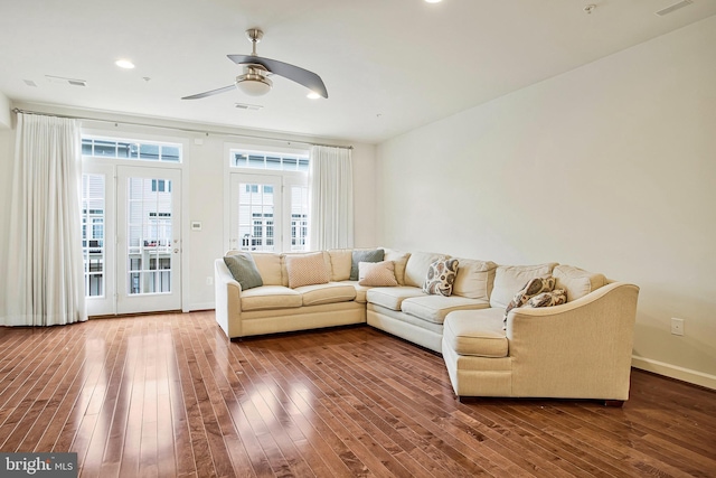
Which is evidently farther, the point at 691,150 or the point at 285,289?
the point at 285,289

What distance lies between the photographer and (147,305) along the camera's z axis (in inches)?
223

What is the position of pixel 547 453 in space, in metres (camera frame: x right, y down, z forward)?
(1.01, 1.15, 2.11)

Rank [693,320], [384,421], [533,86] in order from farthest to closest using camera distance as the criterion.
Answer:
[533,86], [693,320], [384,421]

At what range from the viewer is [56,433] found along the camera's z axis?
90.1 inches

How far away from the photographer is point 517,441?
7.33 feet

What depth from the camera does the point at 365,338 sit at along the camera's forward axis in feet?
14.5

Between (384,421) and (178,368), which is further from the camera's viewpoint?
(178,368)

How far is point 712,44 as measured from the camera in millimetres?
2979

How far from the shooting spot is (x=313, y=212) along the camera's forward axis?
6.64 metres

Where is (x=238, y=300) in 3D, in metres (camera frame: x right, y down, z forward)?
(-1.30, 0.67, 4.31)

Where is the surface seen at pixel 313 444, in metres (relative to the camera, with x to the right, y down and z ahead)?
(-0.25, 1.14, 2.19)

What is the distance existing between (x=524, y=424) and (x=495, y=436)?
0.27 metres

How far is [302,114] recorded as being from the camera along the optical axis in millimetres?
5453

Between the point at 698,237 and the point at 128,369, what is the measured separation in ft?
15.6

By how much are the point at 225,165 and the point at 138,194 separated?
4.21 ft

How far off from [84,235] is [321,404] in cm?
449

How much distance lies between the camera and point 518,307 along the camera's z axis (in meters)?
3.06

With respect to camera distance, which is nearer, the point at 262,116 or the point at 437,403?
the point at 437,403

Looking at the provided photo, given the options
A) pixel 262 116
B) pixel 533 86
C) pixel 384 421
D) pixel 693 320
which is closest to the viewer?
pixel 384 421

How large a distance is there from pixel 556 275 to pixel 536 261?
3.49 feet

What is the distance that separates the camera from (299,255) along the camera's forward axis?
528 centimetres

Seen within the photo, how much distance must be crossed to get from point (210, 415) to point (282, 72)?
2522 mm
